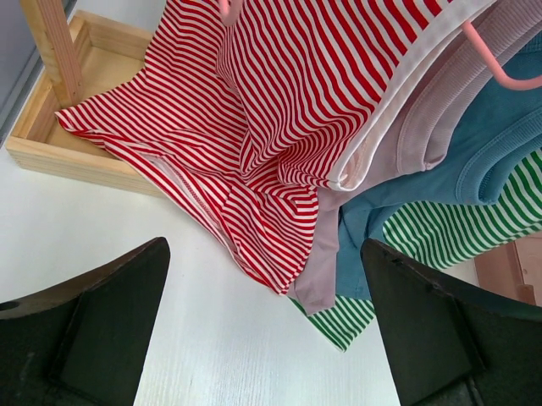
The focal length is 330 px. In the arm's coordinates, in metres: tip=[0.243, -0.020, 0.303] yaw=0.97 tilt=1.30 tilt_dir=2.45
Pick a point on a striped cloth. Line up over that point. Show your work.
Striped cloth: at (443, 236)
Where the gripper would land: (198, 314)
Offset right in the picture ≈ 0.288 m
Offset up in the picture ≈ 0.094 m
Picture right, in the arm's axes = (cos(yaw), sin(yaw)) = (cos(0.97), sin(0.97)) = (0.565, 0.825)
Picture up, in the arm's axes = (-sin(yaw), cos(yaw)) = (-0.825, 0.565)
Move = offset right * picture right + offset up * picture up = 0.288 * (0.565, 0.825) + 0.094 * (-0.825, 0.565) = (0.085, 0.291) m
Target = tip + move = (0.243, -0.020) + (0.085, 0.291) = (0.328, 0.271) m
Distance to move = sqrt(0.085^2 + 0.291^2) = 0.303 m
Lined up before the move (within 0.02 m)? 0.303 >= 0.02, so no
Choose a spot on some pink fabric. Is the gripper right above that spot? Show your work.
Pink fabric: at (415, 144)
Where the gripper would land: (198, 314)
Offset right in the picture ≈ 0.143 m
Offset up in the picture ≈ 0.119 m
Picture right, in the arm's axes = (cos(yaw), sin(yaw)) = (cos(0.97), sin(0.97)) = (0.565, 0.825)
Picture up, in the arm's axes = (-sin(yaw), cos(yaw)) = (-0.825, 0.565)
Move = offset right * picture right + offset up * picture up = 0.143 * (0.565, 0.825) + 0.119 * (-0.825, 0.565) = (-0.017, 0.185) m
Target = tip + move = (0.243, -0.020) + (-0.017, 0.185) = (0.226, 0.165) m
Distance to move = sqrt((-0.017)^2 + 0.185^2) = 0.186 m
Lined up (within 0.02 m)? 0.186 >= 0.02, so no
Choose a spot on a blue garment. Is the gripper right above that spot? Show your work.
Blue garment: at (497, 131)
Where the gripper would land: (198, 314)
Offset right in the picture ≈ 0.208 m
Offset up in the picture ≈ 0.128 m
Picture right, in the arm's axes = (cos(yaw), sin(yaw)) = (cos(0.97), sin(0.97)) = (0.565, 0.825)
Picture up, in the arm's axes = (-sin(yaw), cos(yaw)) = (-0.825, 0.565)
Move = offset right * picture right + offset up * picture up = 0.208 * (0.565, 0.825) + 0.128 * (-0.825, 0.565) = (0.012, 0.244) m
Target = tip + move = (0.243, -0.020) + (0.012, 0.244) = (0.255, 0.224) m
Distance to move = sqrt(0.012^2 + 0.244^2) = 0.244 m
Lined up (within 0.02 m)? 0.244 >= 0.02, so no
